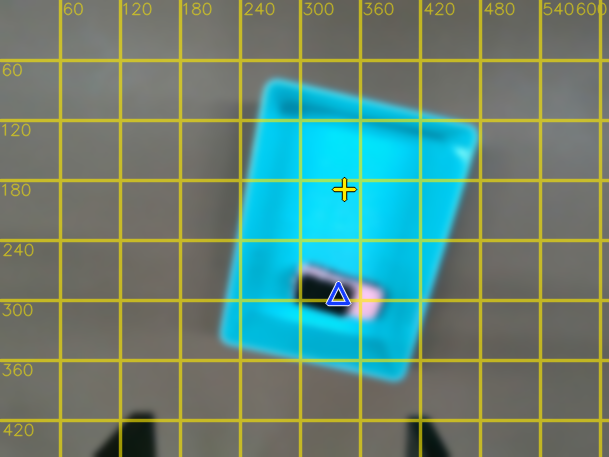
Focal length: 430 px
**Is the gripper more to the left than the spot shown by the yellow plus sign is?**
yes

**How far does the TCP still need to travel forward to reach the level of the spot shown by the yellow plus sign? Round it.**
about 43 centimeters

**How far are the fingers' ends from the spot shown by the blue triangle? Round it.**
about 41 centimeters

